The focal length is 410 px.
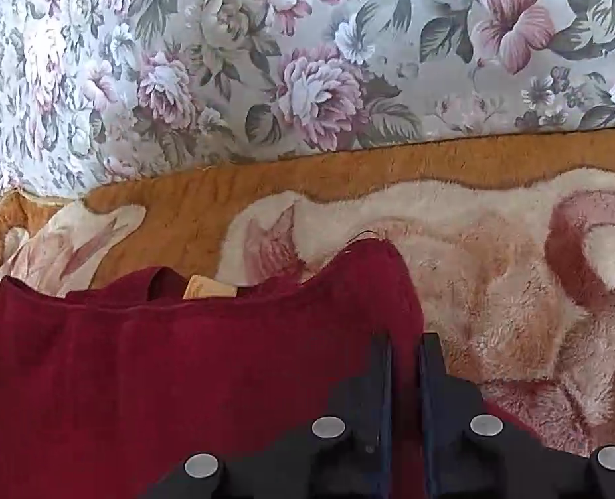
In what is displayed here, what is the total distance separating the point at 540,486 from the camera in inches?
2.17

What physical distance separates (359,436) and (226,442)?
9.3 centimetres

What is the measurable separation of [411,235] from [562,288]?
0.320 feet

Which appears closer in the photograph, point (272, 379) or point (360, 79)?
point (272, 379)

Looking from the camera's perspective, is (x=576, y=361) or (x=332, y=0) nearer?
(x=576, y=361)

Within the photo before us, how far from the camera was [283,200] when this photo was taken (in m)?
0.32

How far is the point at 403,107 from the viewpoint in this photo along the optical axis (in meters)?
0.29

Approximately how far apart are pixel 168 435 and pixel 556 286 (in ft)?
0.65

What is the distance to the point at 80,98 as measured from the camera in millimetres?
414

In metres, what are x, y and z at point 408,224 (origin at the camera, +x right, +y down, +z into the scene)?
(0.062, -0.015, 0.248)

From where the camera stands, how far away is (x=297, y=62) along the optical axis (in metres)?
0.29

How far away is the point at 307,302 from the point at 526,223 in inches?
5.25

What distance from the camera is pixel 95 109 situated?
41.1 cm

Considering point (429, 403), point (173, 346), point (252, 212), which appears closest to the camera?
point (429, 403)

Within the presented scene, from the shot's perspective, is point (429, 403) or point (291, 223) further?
point (291, 223)

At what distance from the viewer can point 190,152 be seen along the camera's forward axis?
1.299 feet

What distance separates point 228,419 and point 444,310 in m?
0.12

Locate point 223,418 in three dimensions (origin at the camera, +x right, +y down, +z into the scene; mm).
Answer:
(-37, 69, 159)

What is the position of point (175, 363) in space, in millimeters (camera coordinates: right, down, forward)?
(-66, 54, 187)

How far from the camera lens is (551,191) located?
21.4 cm

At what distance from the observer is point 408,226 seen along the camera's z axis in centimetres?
24.7

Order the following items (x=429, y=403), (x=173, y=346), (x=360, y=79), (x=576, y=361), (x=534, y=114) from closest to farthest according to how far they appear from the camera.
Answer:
(x=429, y=403) < (x=576, y=361) < (x=173, y=346) < (x=534, y=114) < (x=360, y=79)

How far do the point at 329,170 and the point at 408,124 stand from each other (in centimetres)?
7.2
